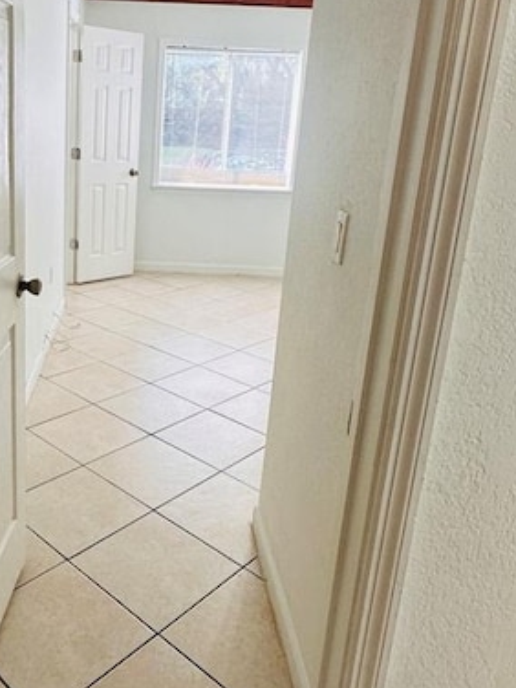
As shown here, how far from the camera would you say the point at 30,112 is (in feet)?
9.09

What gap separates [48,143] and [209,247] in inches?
96.6

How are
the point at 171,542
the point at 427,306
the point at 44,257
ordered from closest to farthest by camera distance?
the point at 427,306, the point at 171,542, the point at 44,257

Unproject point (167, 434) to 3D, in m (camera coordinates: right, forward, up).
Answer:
(-0.42, 2.80, -0.39)

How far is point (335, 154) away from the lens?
1.49 m

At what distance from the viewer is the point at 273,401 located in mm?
2094

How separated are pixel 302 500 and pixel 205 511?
0.72m

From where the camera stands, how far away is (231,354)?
387 centimetres

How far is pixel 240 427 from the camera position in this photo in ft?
9.78

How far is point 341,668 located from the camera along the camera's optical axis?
109cm

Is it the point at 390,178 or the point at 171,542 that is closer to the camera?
the point at 390,178

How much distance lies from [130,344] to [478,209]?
3.14 m

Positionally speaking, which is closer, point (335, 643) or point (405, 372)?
point (405, 372)

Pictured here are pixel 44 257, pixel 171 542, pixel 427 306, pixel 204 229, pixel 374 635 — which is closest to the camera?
pixel 427 306

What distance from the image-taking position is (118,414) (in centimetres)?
291

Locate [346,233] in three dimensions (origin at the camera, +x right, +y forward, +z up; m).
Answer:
(0.18, 1.39, 0.24)

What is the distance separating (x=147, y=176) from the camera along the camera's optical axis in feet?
17.7

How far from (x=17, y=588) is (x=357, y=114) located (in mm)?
1578

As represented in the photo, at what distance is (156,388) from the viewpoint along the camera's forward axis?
3253 millimetres

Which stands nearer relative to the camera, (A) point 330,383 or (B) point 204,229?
(A) point 330,383

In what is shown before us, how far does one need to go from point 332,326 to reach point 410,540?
59 cm

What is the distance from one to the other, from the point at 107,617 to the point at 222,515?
24.5 inches

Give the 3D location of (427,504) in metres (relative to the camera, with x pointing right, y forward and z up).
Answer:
(0.23, 0.99, -0.22)
